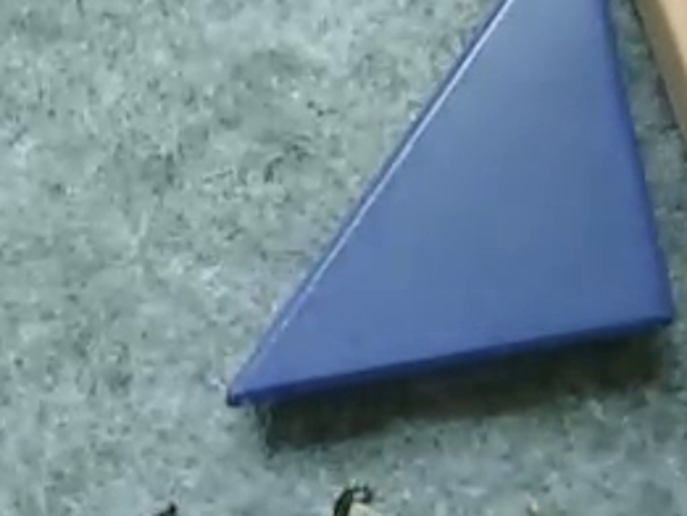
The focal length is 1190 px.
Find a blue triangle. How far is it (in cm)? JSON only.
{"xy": [498, 235], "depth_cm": 12.5}
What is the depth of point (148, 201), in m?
0.141
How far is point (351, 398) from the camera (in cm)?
13.6
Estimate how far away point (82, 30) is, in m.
0.143
